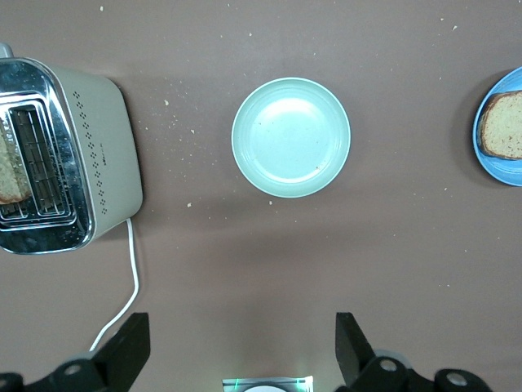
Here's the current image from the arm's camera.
**Question:** how far to the toaster from gripper tips in each direction
Report lengths in inches.
**Answer:** left: 9.1, up: 5.0 and forward: 9.1

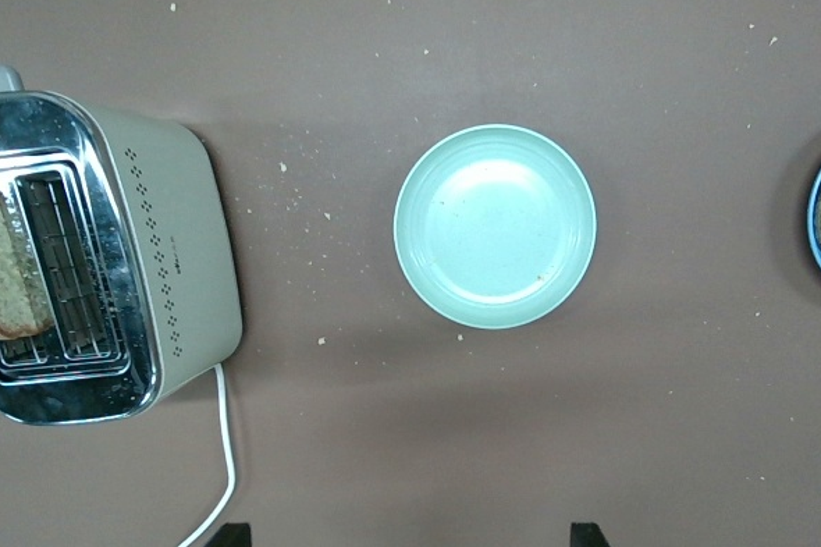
**Question:** how far to the toaster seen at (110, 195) from gripper tips in each direction
Report lengths in inches.
**Answer:** left: 9.1, up: 5.5 and forward: 9.1

